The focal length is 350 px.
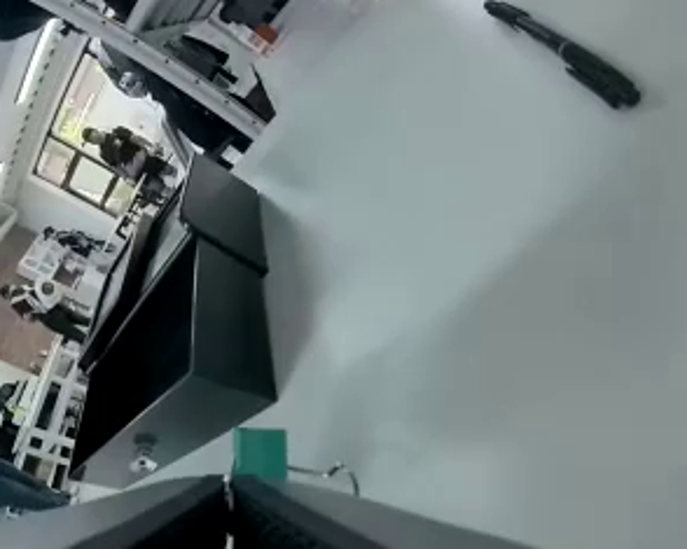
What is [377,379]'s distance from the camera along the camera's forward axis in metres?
0.15

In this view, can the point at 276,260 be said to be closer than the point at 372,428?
No

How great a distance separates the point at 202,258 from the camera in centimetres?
22.2

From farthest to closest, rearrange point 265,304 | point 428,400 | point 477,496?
point 265,304, point 428,400, point 477,496

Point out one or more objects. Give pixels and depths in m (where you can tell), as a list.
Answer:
- clip [262, 459]
- box [195, 328]: 0.174 m
- pen [566, 54]

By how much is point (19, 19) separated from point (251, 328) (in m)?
0.69

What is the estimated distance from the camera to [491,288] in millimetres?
140

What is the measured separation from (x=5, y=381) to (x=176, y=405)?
502.0cm

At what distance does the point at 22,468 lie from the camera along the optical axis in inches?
100.93

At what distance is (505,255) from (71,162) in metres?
4.93

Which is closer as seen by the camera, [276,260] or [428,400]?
[428,400]

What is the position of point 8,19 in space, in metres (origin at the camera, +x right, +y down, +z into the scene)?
(-0.522, -0.470, 0.356)

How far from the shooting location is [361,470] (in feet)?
0.43

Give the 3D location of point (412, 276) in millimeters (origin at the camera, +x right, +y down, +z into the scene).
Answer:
(32, 1, 170)

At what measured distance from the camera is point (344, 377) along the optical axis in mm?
165

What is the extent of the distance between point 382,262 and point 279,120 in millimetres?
346

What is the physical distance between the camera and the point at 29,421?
5.007ft

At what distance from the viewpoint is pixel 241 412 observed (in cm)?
18.4
